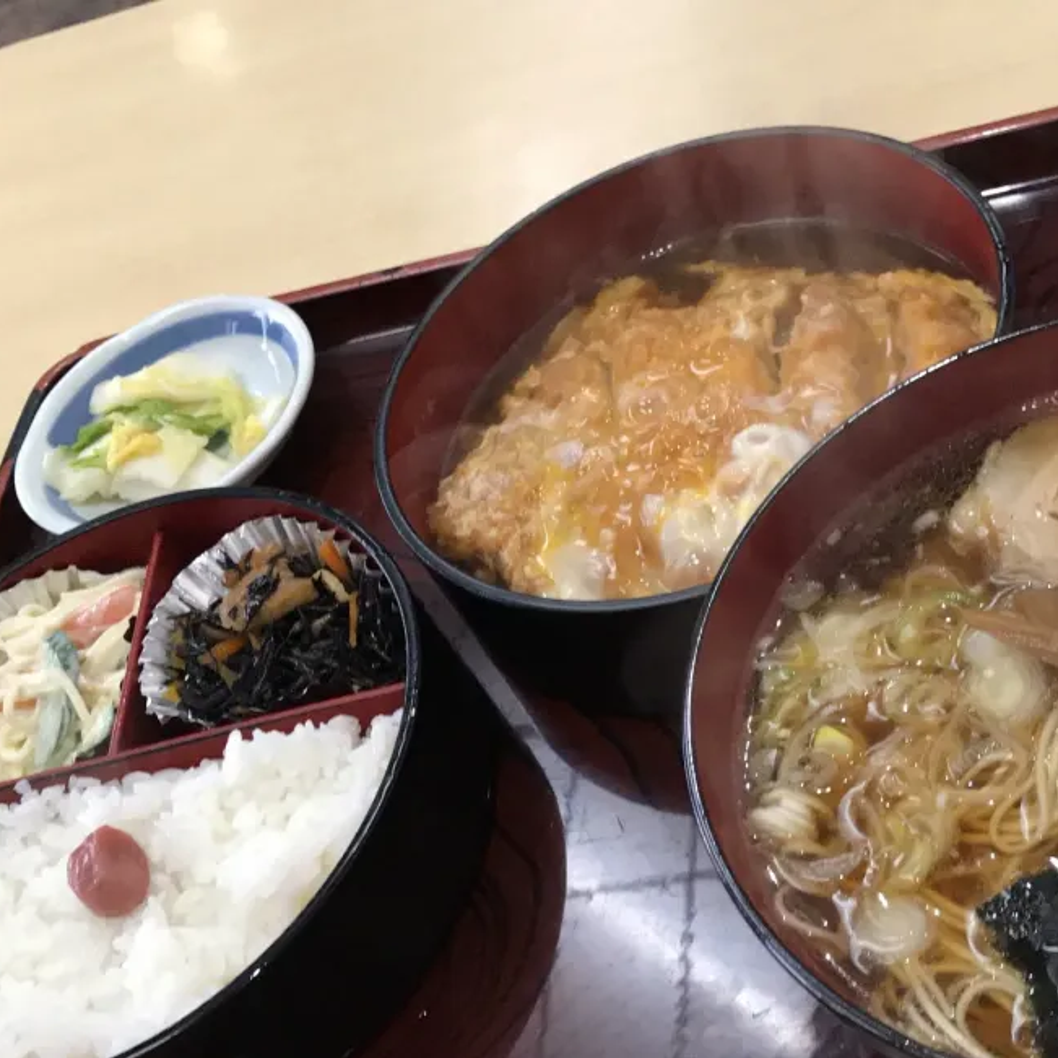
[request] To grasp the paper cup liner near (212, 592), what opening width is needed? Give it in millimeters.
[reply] approximately 57 mm
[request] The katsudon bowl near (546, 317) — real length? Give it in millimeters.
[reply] approximately 156 mm
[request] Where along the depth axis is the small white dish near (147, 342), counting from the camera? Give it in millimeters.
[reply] approximately 506 mm
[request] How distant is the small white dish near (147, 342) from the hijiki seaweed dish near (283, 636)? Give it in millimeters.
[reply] approximately 138 mm
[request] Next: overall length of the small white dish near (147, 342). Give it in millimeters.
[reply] approximately 94 mm
